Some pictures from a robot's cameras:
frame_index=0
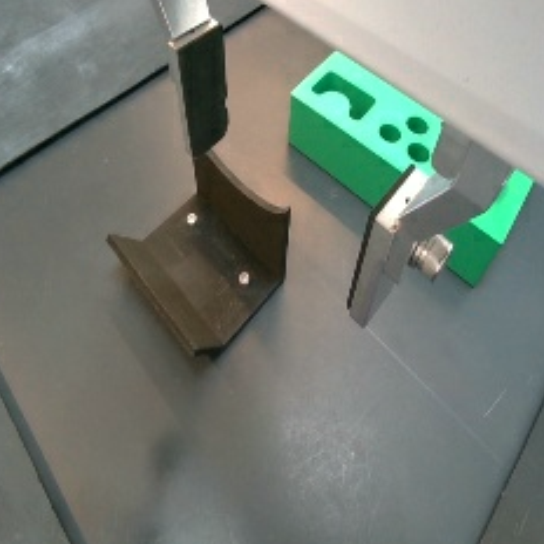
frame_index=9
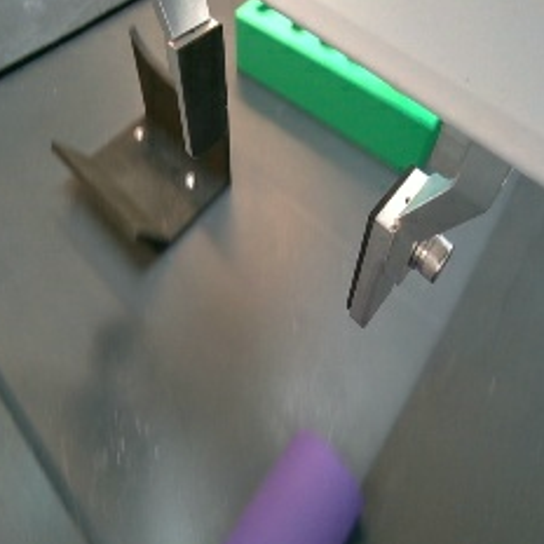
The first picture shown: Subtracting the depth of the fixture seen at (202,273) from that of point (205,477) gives -2.8 in.
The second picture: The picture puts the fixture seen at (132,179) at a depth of 13.4 in.
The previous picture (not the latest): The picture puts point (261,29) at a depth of 21.2 in.
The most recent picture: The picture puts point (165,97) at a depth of 13.5 in.
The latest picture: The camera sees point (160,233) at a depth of 12.2 in.
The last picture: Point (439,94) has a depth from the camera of 2.7 in.
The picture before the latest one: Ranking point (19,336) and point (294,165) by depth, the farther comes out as point (294,165).
